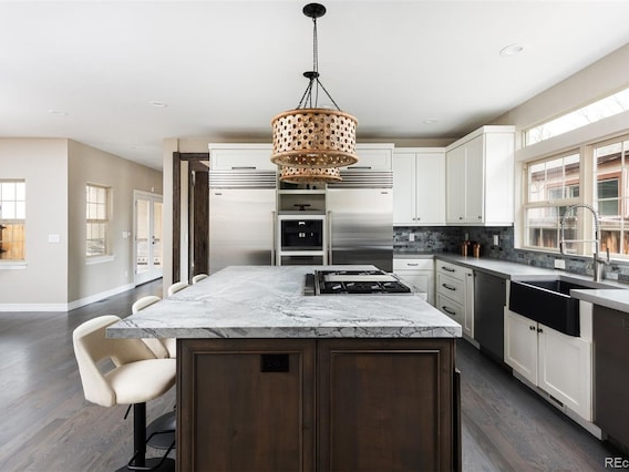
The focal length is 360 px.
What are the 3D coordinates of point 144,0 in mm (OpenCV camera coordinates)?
(-983, -1363, 2124)

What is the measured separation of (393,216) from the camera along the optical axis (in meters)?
4.92

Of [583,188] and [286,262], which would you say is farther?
[286,262]

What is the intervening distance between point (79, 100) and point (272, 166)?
215 centimetres

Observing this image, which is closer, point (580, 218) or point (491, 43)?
point (491, 43)

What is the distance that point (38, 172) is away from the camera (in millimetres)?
5431

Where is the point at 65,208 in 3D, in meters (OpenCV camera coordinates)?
(-3.67, -0.40, 5.44)

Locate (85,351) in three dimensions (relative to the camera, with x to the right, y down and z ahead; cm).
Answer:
(-95, 48, 153)

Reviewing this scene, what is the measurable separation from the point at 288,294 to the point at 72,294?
5.11m

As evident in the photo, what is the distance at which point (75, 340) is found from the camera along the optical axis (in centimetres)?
153

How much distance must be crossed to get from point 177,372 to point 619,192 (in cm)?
322

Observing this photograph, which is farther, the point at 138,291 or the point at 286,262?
the point at 138,291

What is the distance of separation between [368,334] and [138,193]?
746 centimetres

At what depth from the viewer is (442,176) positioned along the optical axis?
4912 millimetres

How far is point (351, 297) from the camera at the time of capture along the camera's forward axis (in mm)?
1883

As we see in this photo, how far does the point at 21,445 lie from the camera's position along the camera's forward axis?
2201mm

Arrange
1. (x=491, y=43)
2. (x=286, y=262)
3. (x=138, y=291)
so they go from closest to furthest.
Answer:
1. (x=491, y=43)
2. (x=286, y=262)
3. (x=138, y=291)

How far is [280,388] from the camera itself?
4.76ft

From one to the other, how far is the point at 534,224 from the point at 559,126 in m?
0.99

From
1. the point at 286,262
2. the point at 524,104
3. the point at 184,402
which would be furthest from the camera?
the point at 286,262

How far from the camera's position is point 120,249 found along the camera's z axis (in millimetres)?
7010

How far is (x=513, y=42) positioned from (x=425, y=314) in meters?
2.16

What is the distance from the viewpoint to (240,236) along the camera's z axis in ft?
15.5
